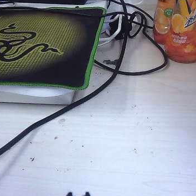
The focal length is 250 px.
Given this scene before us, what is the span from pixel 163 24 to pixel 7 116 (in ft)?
1.019

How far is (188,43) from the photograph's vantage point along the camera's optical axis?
411 millimetres

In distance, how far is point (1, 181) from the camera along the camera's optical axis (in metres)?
0.254

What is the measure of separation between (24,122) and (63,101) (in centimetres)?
5.6

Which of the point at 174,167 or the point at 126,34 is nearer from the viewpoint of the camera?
the point at 174,167

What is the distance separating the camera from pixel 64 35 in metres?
0.373

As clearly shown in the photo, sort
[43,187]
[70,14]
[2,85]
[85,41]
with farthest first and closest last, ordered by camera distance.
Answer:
[70,14] → [85,41] → [2,85] → [43,187]

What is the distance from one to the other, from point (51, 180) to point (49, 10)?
32.2 centimetres

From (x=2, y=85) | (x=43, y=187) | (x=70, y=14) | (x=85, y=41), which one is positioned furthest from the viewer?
(x=70, y=14)

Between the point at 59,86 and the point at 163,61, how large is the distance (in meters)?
0.226

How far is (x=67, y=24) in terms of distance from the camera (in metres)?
0.408

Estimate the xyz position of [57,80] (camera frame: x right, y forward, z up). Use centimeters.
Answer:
(-4.6, 29.1, 2.0)

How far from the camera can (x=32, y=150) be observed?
0.285 metres

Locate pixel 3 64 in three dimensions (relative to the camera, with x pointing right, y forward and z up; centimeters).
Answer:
(-11.8, 31.8, 4.3)

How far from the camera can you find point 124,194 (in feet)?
0.787

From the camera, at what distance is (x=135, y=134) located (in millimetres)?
301

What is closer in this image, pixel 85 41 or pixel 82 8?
pixel 85 41

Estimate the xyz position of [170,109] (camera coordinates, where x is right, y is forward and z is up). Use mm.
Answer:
(97, 336, -15)

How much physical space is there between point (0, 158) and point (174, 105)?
227 mm

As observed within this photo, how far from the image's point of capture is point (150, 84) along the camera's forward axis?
0.384m

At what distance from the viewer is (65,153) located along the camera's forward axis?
281 millimetres

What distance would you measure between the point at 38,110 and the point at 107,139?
10.6cm

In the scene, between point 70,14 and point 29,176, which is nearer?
point 29,176
